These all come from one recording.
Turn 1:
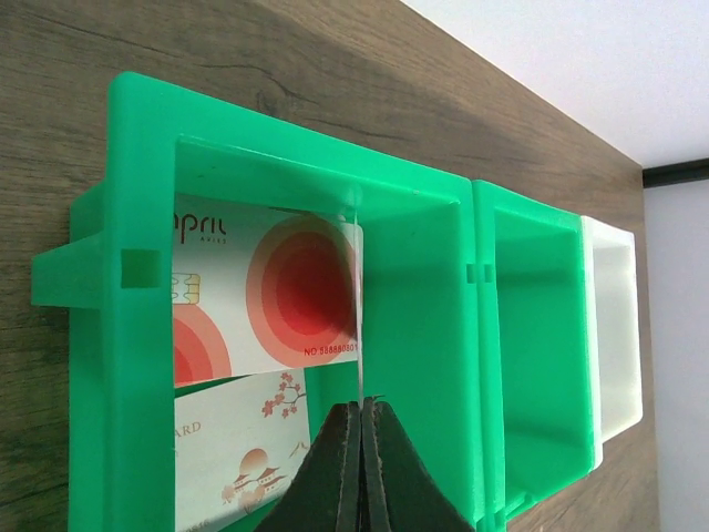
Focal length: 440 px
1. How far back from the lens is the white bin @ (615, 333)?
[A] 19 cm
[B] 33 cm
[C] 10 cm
[B] 33 cm
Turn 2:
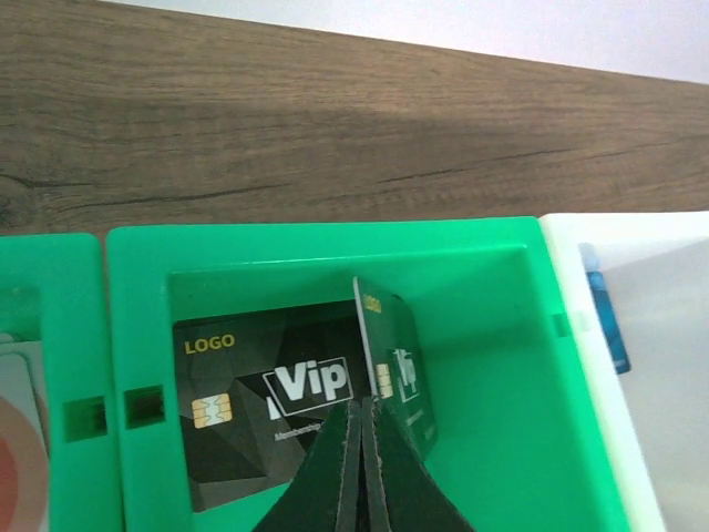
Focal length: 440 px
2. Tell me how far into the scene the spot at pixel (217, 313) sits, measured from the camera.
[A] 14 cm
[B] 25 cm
[A] 14 cm
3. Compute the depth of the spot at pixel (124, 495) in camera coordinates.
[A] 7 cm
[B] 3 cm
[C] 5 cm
[A] 7 cm
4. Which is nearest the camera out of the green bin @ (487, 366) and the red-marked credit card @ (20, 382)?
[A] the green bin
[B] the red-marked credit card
[B] the red-marked credit card
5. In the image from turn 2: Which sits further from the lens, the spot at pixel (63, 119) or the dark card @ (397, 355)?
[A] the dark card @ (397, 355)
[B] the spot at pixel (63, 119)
[B] the spot at pixel (63, 119)
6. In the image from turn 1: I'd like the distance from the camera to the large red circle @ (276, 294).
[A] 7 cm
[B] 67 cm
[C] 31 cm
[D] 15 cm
[D] 15 cm
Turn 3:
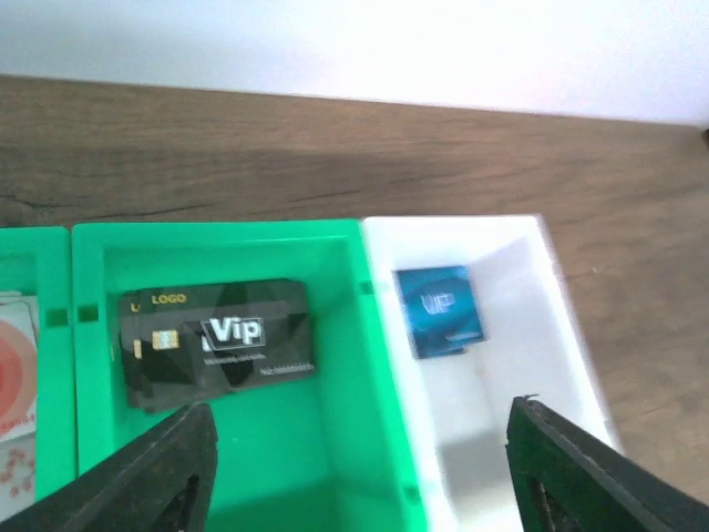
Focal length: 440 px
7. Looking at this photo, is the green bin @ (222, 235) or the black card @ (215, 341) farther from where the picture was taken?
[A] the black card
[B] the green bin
[A] the black card
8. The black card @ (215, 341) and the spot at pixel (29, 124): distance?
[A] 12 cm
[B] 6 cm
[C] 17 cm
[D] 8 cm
[C] 17 cm
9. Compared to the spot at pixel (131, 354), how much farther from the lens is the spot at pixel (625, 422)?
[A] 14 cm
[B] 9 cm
[A] 14 cm
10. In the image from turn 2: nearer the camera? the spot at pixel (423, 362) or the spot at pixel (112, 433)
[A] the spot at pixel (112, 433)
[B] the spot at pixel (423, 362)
[A] the spot at pixel (112, 433)
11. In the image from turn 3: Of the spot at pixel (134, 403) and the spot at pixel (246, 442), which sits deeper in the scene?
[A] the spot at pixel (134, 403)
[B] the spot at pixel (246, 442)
[B] the spot at pixel (246, 442)
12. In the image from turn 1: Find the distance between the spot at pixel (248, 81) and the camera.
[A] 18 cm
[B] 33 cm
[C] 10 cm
[A] 18 cm
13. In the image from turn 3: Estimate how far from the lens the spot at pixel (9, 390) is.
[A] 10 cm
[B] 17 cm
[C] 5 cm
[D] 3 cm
[B] 17 cm
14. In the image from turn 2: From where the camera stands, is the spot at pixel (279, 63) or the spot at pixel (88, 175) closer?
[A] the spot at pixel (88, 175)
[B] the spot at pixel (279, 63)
[A] the spot at pixel (88, 175)
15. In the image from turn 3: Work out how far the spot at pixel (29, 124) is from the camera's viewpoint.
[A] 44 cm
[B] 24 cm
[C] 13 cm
[B] 24 cm
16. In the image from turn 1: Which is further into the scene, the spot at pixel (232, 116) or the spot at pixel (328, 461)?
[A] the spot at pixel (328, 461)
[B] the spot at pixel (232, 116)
[B] the spot at pixel (232, 116)
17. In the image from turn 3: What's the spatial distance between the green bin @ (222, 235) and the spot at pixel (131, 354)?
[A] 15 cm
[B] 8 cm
[B] 8 cm
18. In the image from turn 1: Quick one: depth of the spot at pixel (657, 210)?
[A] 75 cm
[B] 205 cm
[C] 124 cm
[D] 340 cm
[A] 75 cm
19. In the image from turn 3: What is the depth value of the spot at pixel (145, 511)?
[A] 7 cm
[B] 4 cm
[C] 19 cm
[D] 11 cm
[A] 7 cm
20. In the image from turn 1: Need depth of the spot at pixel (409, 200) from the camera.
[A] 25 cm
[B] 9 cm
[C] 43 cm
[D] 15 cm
[D] 15 cm
